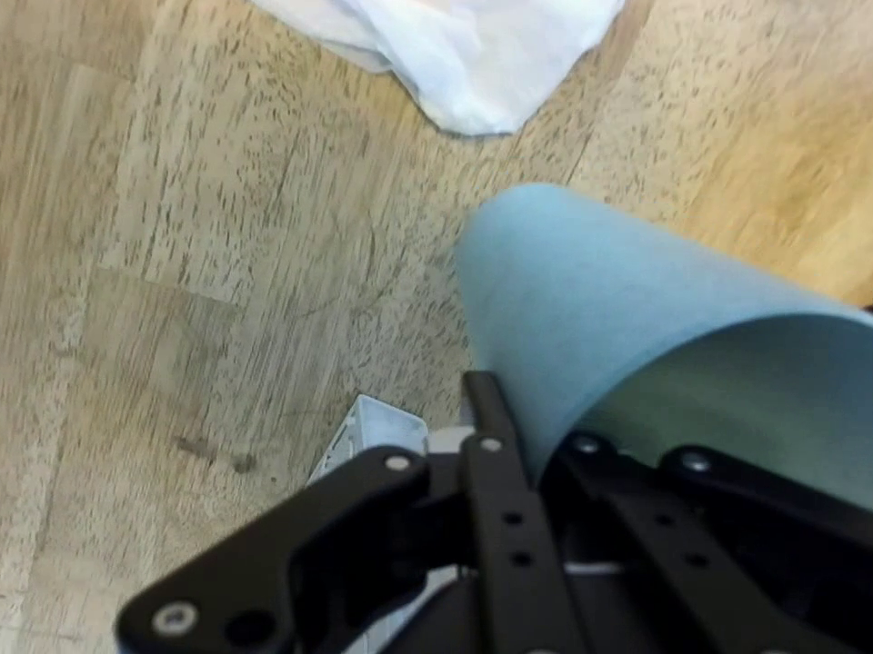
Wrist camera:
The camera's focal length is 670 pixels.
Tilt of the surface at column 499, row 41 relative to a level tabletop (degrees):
5°
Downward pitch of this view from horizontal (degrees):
63°
